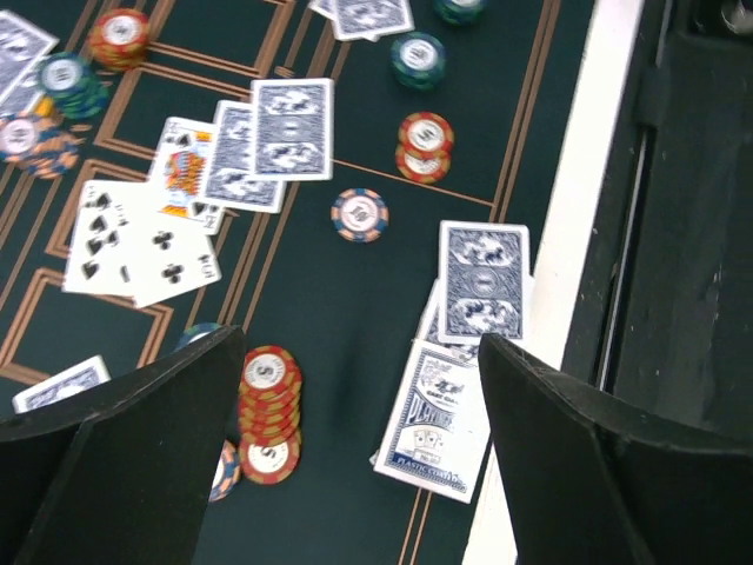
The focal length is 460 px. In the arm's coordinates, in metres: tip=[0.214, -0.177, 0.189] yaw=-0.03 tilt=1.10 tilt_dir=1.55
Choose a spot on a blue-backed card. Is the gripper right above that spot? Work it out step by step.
Blue-backed card: at (482, 256)
Going straight down, the gripper lands at: (370, 366)
Gap right in the image ≈ 0.079 m
Gap up in the image ≈ 0.077 m
Image right, in the arm's axes = (cos(yaw), sin(yaw)) = (cos(-0.03), sin(-0.03)) = (1.000, -0.030)
Image up, in the arm's axes = (-sin(yaw), cos(yaw)) = (0.030, 1.000)
Move = gap right × image right + gap up × image up = 0.079 × (1.000, -0.030) + 0.077 × (0.030, 1.000) = (0.081, 0.075) m
Goal = tip + move = (0.214, -0.177) + (0.081, 0.075) = (0.295, -0.102) m
Length of the move = √(0.081² + 0.075²) = 0.110 m
Lined up (within 0.02 m)? 0.110 ≥ 0.02, so no
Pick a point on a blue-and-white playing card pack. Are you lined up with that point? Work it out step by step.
Blue-and-white playing card pack: at (432, 447)
Going straight down, the gripper lands at: (370, 366)
Gap right in the image ≈ 0.042 m
Gap up in the image ≈ -0.053 m
Image right, in the arm's axes = (cos(yaw), sin(yaw)) = (cos(-0.03), sin(-0.03)) = (1.000, -0.030)
Image up, in the arm's axes = (-sin(yaw), cos(yaw)) = (0.030, 1.000)
Move = gap right × image right + gap up × image up = 0.042 × (1.000, -0.030) + (-0.053) × (0.030, 1.000) = (0.040, -0.054) m
Goal = tip + move = (0.214, -0.177) + (0.040, -0.054) = (0.254, -0.231) m
Length of the move = √(0.040² + (-0.054)²) = 0.067 m
Lined up (within 0.02 m)? 0.067 ≥ 0.02, so no
